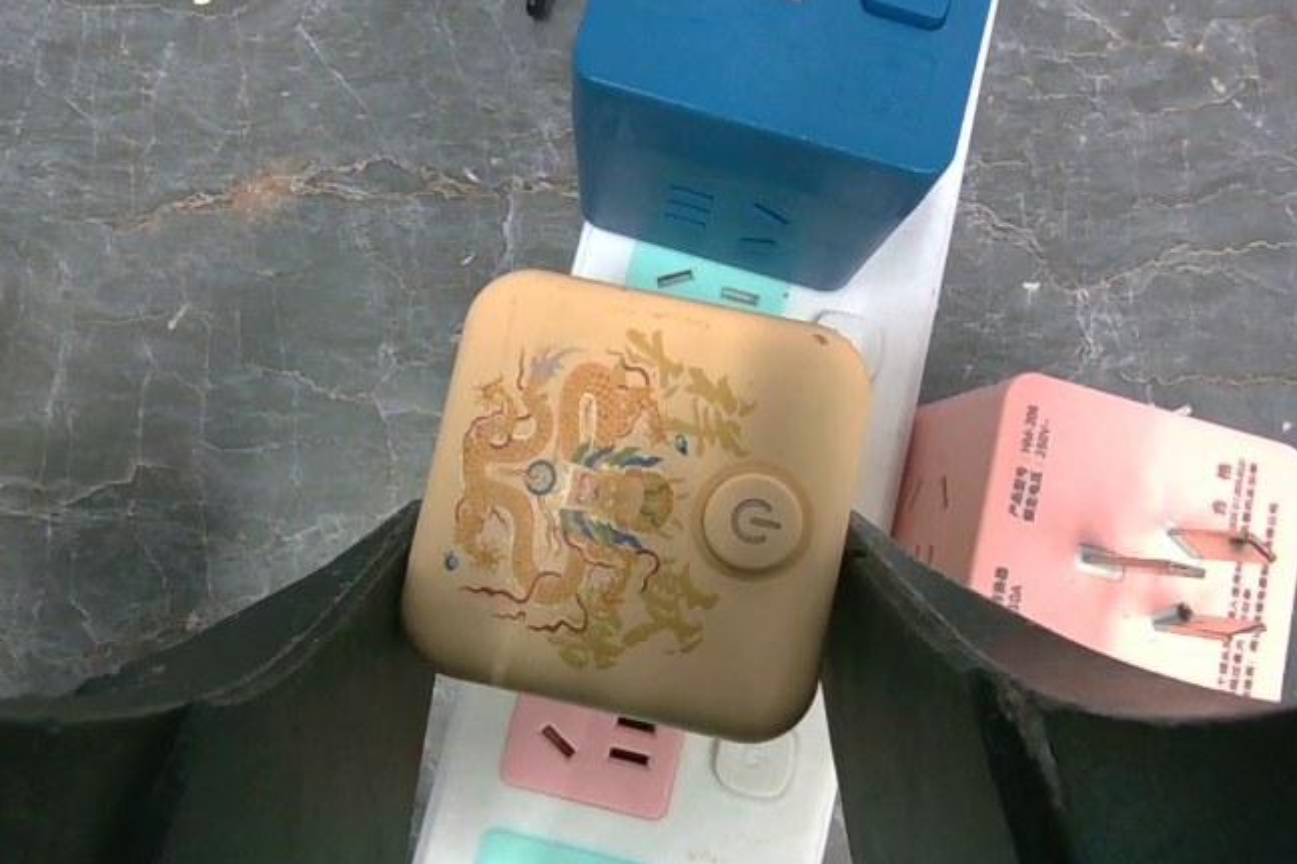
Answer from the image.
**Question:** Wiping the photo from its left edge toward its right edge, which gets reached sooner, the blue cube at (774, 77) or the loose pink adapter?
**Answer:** the blue cube

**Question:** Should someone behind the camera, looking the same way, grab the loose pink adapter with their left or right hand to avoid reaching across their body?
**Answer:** right

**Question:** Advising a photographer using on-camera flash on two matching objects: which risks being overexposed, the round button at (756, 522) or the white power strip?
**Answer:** the round button

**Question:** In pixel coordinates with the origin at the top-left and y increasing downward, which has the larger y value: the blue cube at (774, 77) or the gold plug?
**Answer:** the gold plug

